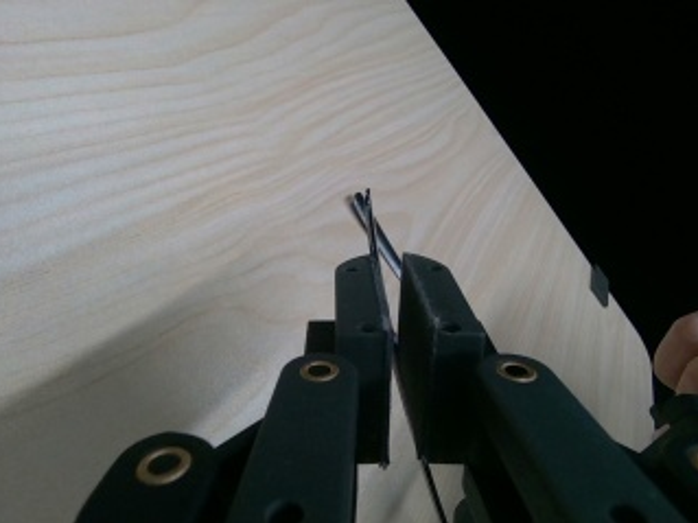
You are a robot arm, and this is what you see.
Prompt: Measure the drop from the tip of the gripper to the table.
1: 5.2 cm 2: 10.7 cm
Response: 1

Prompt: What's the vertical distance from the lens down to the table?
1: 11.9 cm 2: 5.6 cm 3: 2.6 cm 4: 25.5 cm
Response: 1

